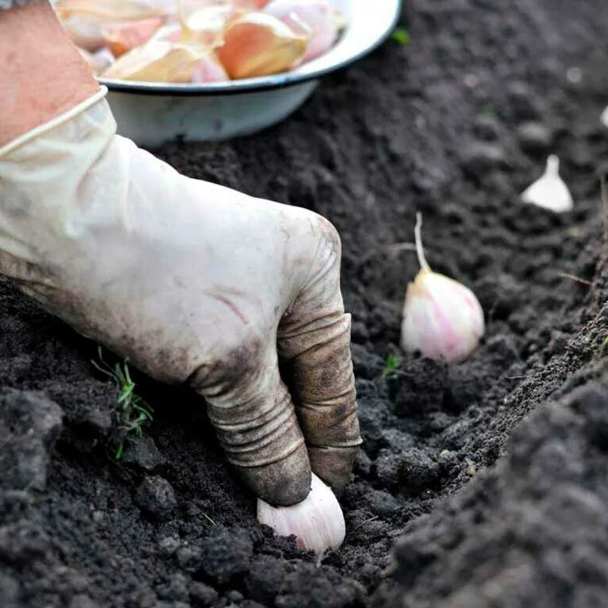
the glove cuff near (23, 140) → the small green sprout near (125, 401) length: 10.2 centimetres
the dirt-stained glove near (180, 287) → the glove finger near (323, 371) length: 7.7 centimetres
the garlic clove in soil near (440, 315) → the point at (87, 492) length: 20.4 centimetres
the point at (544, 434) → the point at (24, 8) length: 22.6 centimetres
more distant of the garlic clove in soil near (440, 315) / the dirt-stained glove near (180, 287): the garlic clove in soil
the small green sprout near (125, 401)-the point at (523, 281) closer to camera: the small green sprout near (125, 401)
